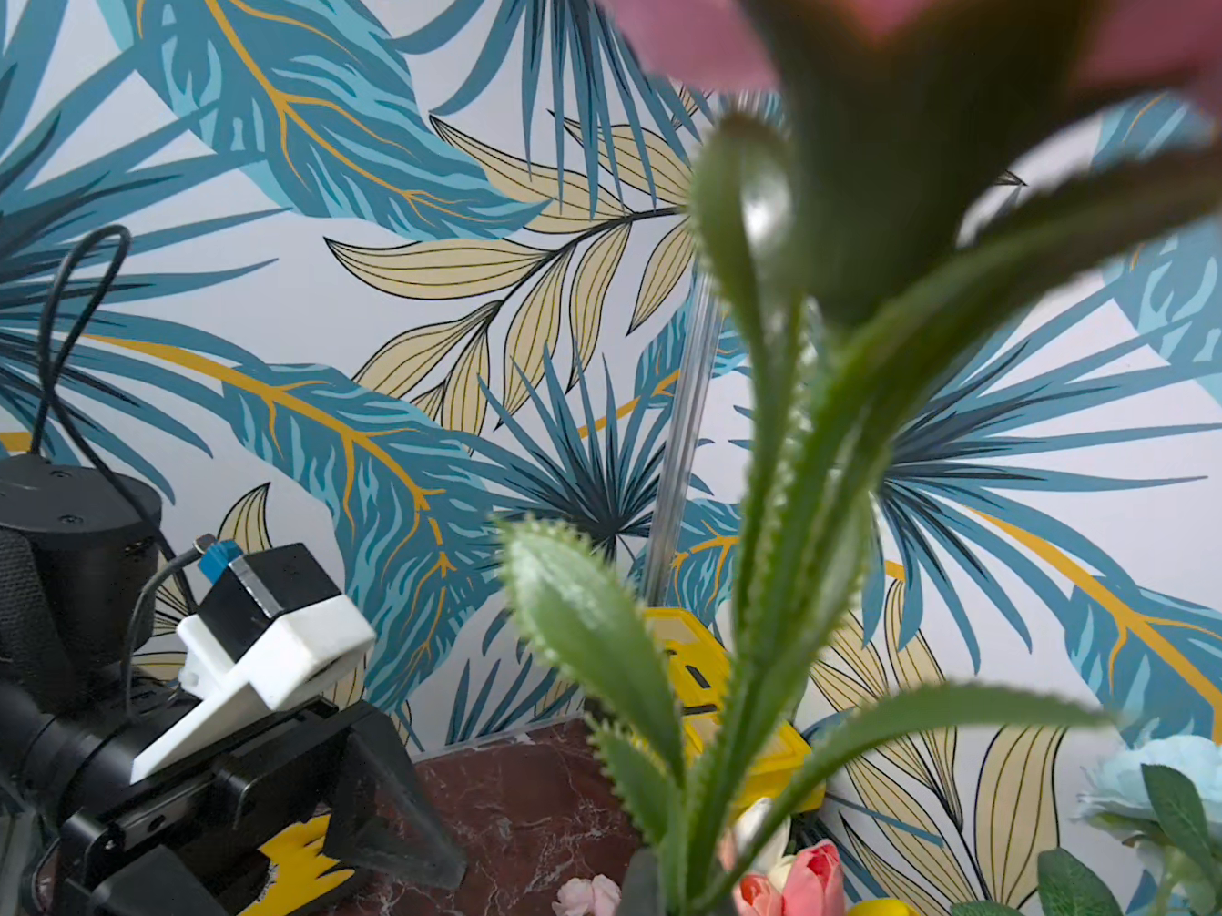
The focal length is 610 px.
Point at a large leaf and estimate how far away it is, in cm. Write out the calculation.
Pixel: (296, 70)
Edge pixels: (260, 156), (392, 42)
Size in the image = sqrt((392 - 260)^2 + (156 - 42)^2) = 174 px
True size: about 15.5 cm
Depth = focal length * true size / size in the image = 610 * 15.5 / 174 = 54.3 cm
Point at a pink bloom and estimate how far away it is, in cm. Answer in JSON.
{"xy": [818, 874], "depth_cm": 31.3}
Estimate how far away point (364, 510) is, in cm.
70.9
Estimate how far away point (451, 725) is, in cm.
89.0
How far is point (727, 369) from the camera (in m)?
0.872
